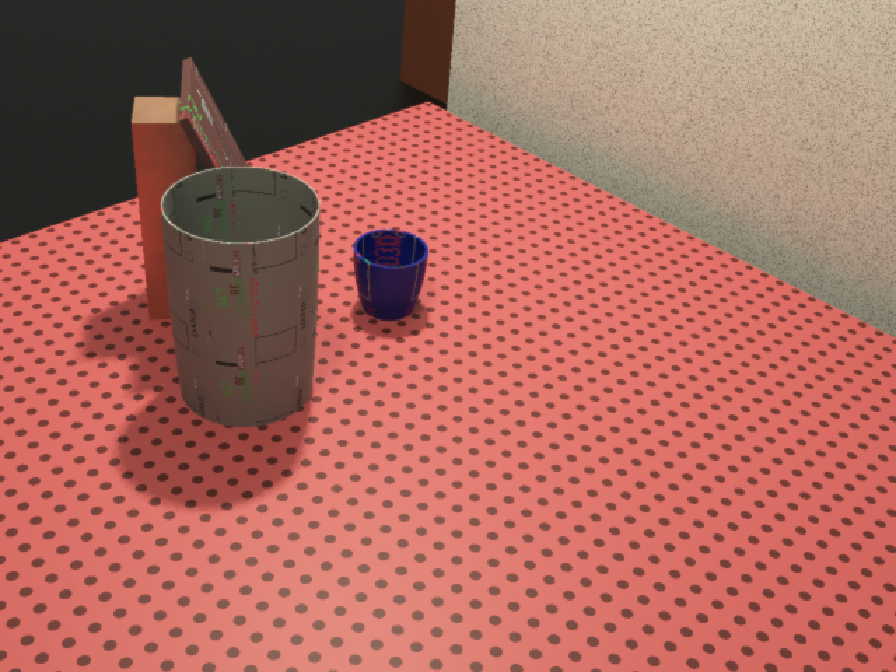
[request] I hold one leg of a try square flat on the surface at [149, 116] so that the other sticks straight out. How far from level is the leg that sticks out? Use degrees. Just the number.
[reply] 88
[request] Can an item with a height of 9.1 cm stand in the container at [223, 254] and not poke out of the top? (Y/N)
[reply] Y
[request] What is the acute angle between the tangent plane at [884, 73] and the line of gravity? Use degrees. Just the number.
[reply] 0
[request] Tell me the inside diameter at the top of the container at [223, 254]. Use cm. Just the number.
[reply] 11.5
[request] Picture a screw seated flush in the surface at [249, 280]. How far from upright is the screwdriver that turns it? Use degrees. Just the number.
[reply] 90
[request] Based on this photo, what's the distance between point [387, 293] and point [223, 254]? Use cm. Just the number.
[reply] 23.3
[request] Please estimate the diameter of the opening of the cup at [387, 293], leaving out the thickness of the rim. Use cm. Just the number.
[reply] 6.2
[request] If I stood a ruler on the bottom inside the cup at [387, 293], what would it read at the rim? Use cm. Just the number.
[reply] 6.2
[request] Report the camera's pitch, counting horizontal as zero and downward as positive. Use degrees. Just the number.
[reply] 36
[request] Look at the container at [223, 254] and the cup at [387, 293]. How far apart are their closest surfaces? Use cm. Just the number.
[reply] 8.0
